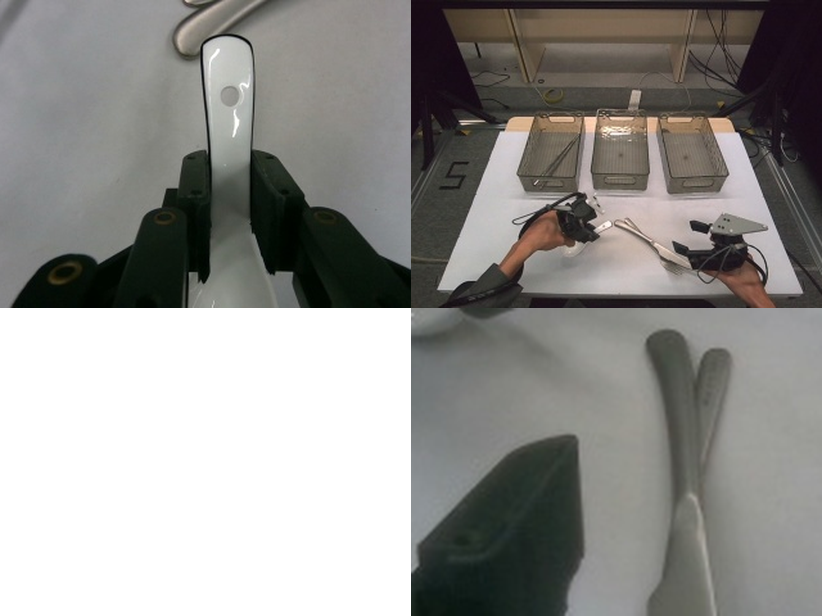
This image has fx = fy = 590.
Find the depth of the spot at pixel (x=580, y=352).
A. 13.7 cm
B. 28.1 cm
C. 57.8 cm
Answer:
B. 28.1 cm
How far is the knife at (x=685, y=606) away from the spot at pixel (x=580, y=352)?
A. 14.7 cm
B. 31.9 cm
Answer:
A. 14.7 cm
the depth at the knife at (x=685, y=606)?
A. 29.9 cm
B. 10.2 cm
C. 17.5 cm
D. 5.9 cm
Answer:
C. 17.5 cm
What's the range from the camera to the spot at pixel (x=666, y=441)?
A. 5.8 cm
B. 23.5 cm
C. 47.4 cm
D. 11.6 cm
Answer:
B. 23.5 cm
